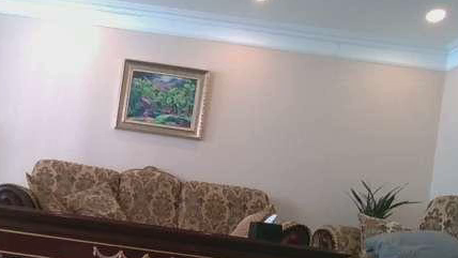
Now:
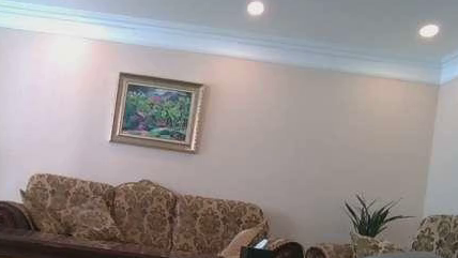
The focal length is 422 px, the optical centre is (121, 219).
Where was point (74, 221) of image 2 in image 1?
[80, 205]
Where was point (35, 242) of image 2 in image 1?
[45, 213]
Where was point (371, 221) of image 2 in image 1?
[377, 207]
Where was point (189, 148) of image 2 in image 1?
[195, 135]
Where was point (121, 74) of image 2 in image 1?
[126, 61]
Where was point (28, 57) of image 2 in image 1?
[33, 44]
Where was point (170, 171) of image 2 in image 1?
[175, 158]
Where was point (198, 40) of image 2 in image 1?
[203, 26]
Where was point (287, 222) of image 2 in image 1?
[293, 207]
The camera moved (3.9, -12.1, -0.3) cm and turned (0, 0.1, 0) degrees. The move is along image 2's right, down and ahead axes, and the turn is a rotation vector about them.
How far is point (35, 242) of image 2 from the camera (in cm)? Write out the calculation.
Match in image 1: (45, 213)
Lens distortion: small
With the camera's turn undone = (45, 213) rotated by (0, -0.1, 0) degrees = (44, 213)
Shift in y = 213 - 242 = -29 px
Pixels from centre = 213 - 219 = -6 px
Depth = (focal length × move down - pixels from centre × move ahead) / shift = (422 × (-12.1) - (-6) × (-0.3)) / (-29) = (-5106.2 - 1.8) / (-29) = -5108 / (-29) = 176.1 cm
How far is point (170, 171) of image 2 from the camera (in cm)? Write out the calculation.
Match in image 1: (175, 158)
Lens distortion: small
With the camera's turn undone = (175, 158) rotated by (0, -0.1, 0) degrees = (174, 158)
Shift in y = 158 - 171 = -13 px
Pixels from centre = 158 - 219 = -61 px
Depth = (focal length × move down - pixels from centre × move ahead) / shift = (422 × (-12.1) - (-61) × (-0.3)) / (-13) = (-5106.2 - 18.3) / (-13) = -5124.5 / (-13) = 394.2 cm
